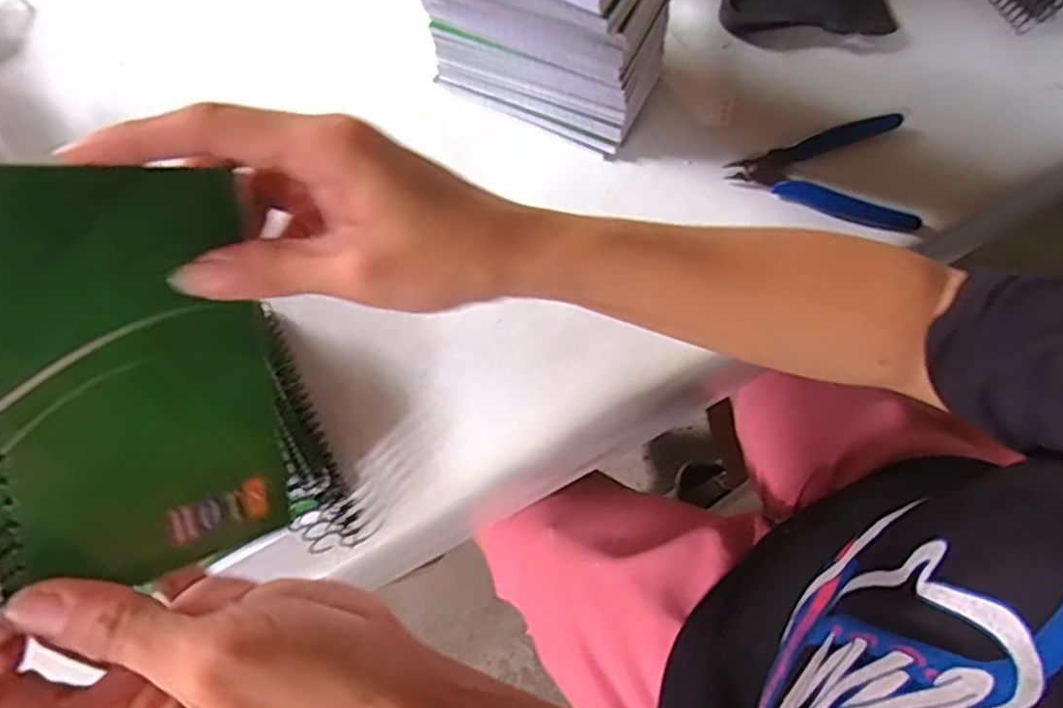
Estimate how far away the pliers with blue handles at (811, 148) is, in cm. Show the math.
Opposite edges: (728, 165), (922, 226)
Actual size: about 13.1 cm
Size in pixels = sqrt((922 - 728)^2 + (226 - 165)^2) = 203 px
Focal length: about 680 px
Distance = focal length * actual size / size in pixels = 680 * 13.1 / 203 = 43.9 cm
